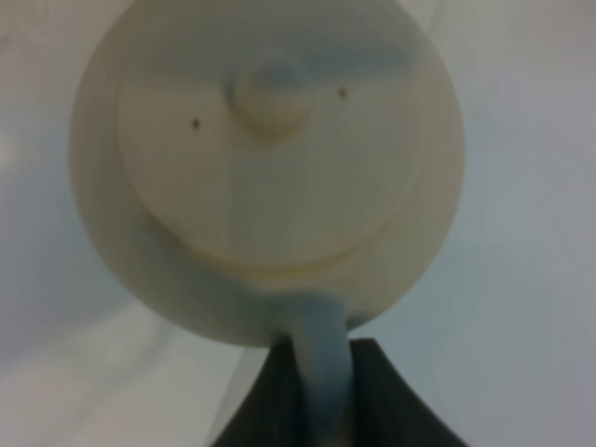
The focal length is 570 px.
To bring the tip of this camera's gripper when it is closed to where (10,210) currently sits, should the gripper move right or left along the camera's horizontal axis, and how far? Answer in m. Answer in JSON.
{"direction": "left", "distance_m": 0.098}

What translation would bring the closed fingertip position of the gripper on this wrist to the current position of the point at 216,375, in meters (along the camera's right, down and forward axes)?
(-0.049, 0.054, 0.195)

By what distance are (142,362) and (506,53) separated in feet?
0.78

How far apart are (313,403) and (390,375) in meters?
0.01

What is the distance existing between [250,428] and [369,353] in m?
0.03

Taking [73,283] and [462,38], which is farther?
[462,38]

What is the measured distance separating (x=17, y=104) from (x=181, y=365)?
6.22 inches

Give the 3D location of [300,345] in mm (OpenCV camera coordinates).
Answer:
(0, 23, 109)

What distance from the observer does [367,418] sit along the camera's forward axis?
0.308 feet

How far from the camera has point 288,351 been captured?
10.9 centimetres

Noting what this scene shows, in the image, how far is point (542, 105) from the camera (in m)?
0.30

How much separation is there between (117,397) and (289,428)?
0.668 ft

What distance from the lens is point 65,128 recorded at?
0.633 ft

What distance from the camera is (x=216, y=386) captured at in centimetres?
32.0

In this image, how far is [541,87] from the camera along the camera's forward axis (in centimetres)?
29.8

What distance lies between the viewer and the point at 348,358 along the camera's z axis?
106 millimetres

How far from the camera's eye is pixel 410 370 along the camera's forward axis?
1.084 feet

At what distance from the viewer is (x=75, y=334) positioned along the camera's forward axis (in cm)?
23.0

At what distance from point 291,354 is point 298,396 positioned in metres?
0.01

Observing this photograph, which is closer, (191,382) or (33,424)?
(33,424)

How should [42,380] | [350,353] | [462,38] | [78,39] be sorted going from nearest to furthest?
[350,353] < [78,39] < [42,380] < [462,38]

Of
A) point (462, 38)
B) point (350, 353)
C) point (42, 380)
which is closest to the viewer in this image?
point (350, 353)

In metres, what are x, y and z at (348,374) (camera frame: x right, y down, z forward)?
(0.009, 0.028, 0.105)

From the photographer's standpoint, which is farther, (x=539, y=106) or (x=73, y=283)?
(x=539, y=106)

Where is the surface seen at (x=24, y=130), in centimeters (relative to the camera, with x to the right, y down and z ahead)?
(-8.8, -3.0, 18.2)

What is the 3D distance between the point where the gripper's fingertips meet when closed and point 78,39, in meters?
0.13

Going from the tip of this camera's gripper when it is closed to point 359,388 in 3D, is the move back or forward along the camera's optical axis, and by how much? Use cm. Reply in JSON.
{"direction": "back", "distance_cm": 2.1}
